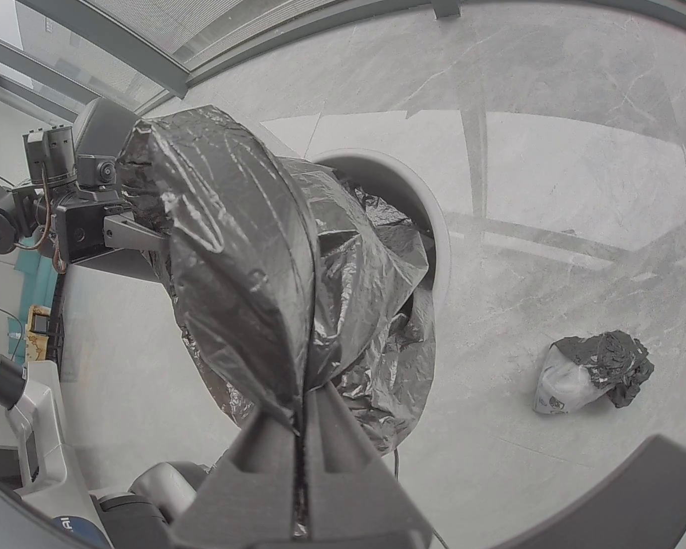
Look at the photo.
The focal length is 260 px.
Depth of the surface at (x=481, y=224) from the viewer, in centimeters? 39.2 cm
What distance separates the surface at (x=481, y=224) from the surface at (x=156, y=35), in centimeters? 164.5 cm
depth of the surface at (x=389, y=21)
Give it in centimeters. 52.3 cm
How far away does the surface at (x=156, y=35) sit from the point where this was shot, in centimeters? 74.6 cm
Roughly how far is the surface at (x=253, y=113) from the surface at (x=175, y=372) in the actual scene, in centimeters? 89.7 cm
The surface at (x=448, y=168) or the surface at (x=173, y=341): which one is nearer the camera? the surface at (x=448, y=168)
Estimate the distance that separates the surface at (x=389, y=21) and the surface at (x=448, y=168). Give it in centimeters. 52.5 cm
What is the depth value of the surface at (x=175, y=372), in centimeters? 69.1 cm
